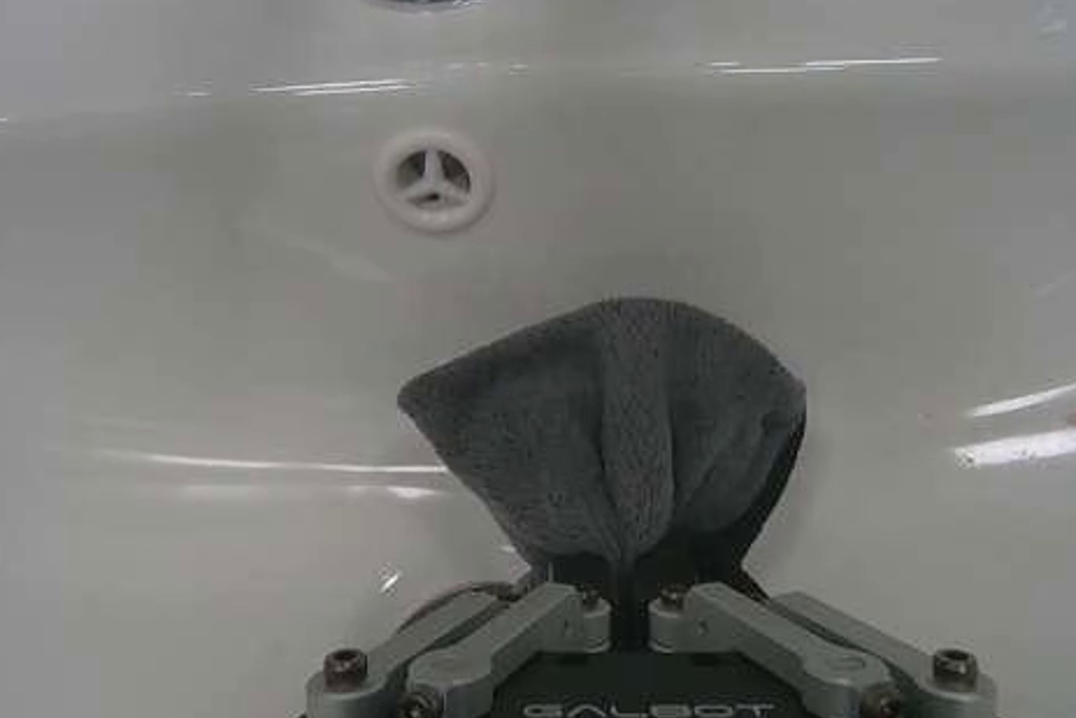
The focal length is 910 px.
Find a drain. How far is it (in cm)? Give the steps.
Location: (435, 184)
Edges: (377, 181), (491, 181)
Size in pixels = 491 − 377 = 114 px
True size ≈ 2.7 cm
Depth = focal length × true size / size in pixels = 910 × 2.7 / 114 = 21.6 cm
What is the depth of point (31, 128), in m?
0.20
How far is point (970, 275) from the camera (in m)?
0.22
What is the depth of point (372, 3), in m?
0.22
